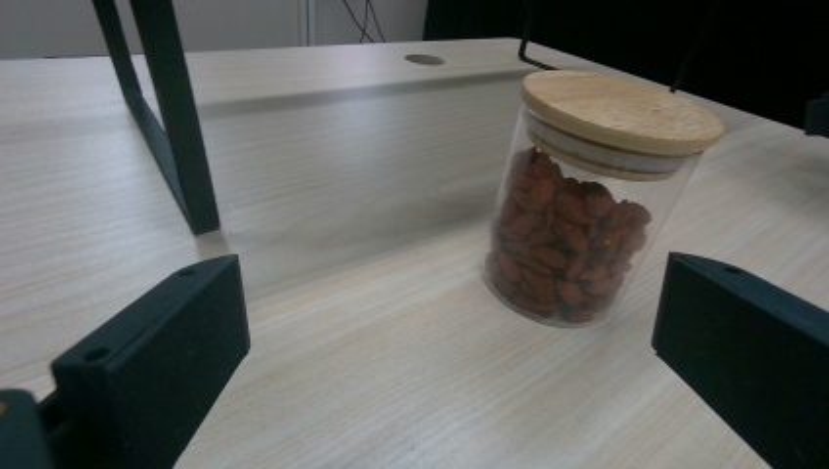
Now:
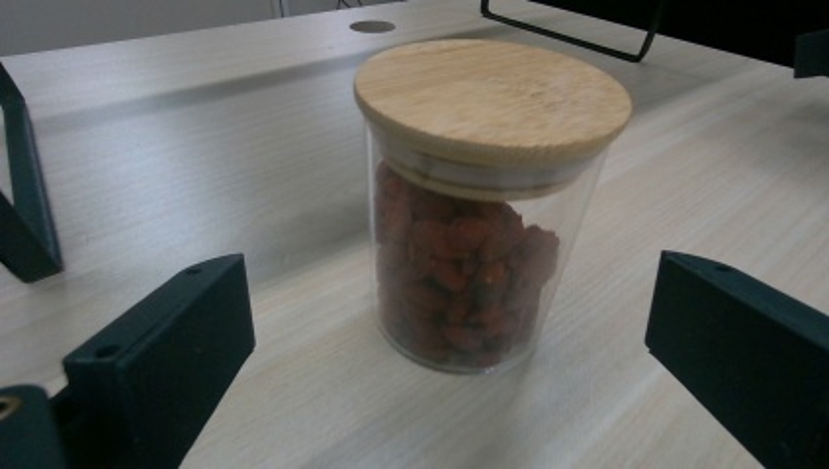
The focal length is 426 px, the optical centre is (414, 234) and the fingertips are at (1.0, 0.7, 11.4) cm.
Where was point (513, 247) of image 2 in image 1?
[628, 218]
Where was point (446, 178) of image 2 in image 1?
[599, 161]
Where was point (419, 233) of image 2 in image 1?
[561, 203]
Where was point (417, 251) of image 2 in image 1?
[556, 217]
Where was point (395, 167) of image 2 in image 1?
[553, 151]
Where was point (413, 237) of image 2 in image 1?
[554, 207]
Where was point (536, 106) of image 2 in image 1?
[661, 117]
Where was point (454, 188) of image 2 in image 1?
[603, 169]
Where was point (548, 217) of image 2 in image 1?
[651, 201]
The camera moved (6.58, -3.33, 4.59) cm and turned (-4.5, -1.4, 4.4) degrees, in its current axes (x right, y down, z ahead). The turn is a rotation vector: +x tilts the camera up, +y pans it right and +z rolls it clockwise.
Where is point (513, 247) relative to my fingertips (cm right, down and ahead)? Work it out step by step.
Same point in image 1: (628, 218)
Lens distortion: small
Without the rotation = (628, 218) rotated by (4.5, 1.4, -4.4) degrees = (640, 167)
Parallax in x = 640 - 513 = 127 px
Pixels from centre = 640 - 414 = 226 px
Depth = (focal length × move right - pixels from centre × move ahead) / parallax = (426 × 6.58 - 226 × 4.59) / 127 = (2803.08 - 1037.34) / 127 = 1765.74 / 127 = 13.9 cm
Right of the camera = (x - centre x) × depth / focal length = (513 - 414) × 13.9 / 426 = 3.2 cm
Down from the camera = (y - centre y) × depth / focal length = (247 - 234) × 13.9 / 426 = 0.4 cm
Offset = (right, down, depth) - fingertips = (3.2, 0.4, 13.9) - (1.0, 0.7, 11.4) = (2.2, -0.3, 2.5) cm
Between the fingers? no
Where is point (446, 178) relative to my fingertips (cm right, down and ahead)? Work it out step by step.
Same point in image 1: (599, 161)
Lens distortion: small
Without the rotation = (599, 161) rotated by (4.5, 1.4, -4.4) degrees = (607, 110)
Parallax in x = 607 - 446 = 161 px
Pixels from centre = 607 - 414 = 193 px
Depth = (focal length × move right - pixels from centre × move ahead) / parallax = (426 × 6.58 - 193 × 4.59) / 161 = (2803.08 - 885.87) / 161 = 1917.21 / 161 = 11.9 cm
Right of the camera = (x - centre x) × depth / focal length = (446 - 414) × 11.9 / 426 = 0.9 cm
Down from the camera = (y - centre y) × depth / focal length = (178 - 234) × 11.9 / 426 = -1.6 cm
Offset = (right, down, depth) - fingertips = (0.9, -1.6, 11.9) - (1.0, 0.7, 11.4) = (-0.1, -2.3, 0.5) cm
Between the fingers? no
